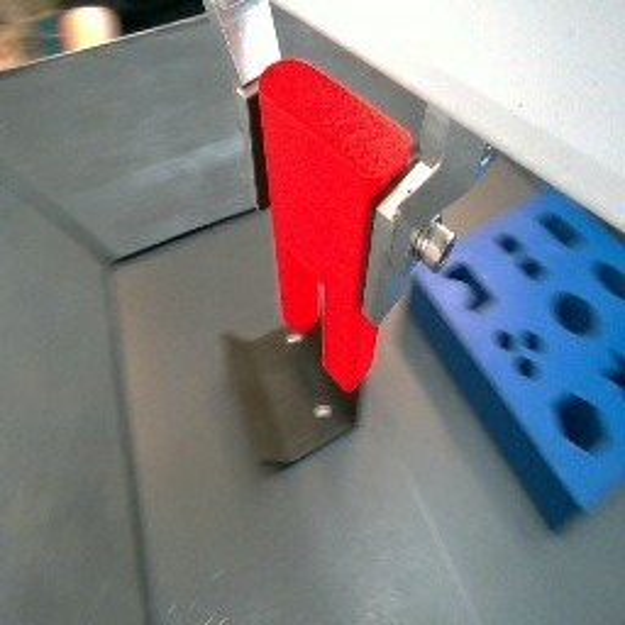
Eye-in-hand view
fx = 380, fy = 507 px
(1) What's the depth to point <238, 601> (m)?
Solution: 0.320 metres
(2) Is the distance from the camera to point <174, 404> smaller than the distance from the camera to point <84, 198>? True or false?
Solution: true
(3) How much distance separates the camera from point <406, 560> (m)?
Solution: 0.330 metres
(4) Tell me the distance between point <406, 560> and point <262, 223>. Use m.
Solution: 0.365 metres
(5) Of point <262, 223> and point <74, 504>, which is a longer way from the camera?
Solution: point <262, 223>
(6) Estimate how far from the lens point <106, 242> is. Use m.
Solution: 0.507 metres
